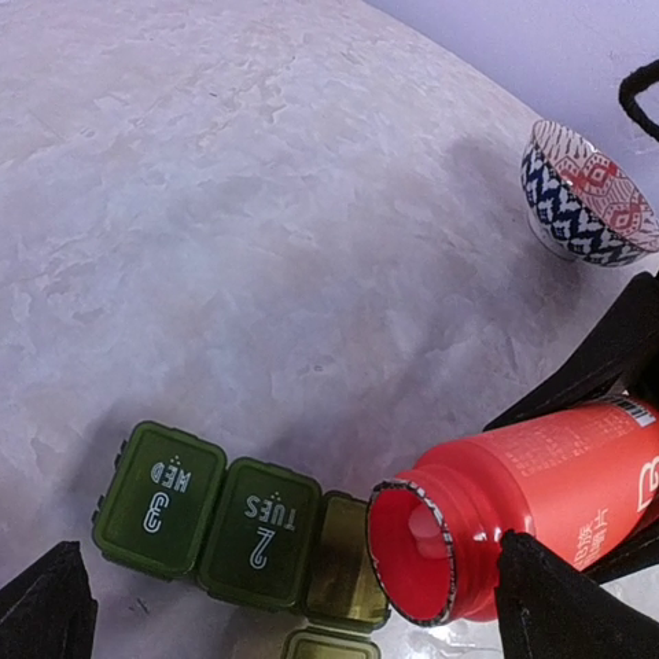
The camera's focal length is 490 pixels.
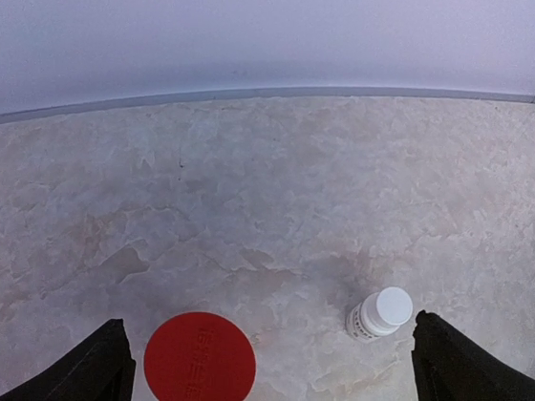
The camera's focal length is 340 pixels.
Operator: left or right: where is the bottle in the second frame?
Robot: right
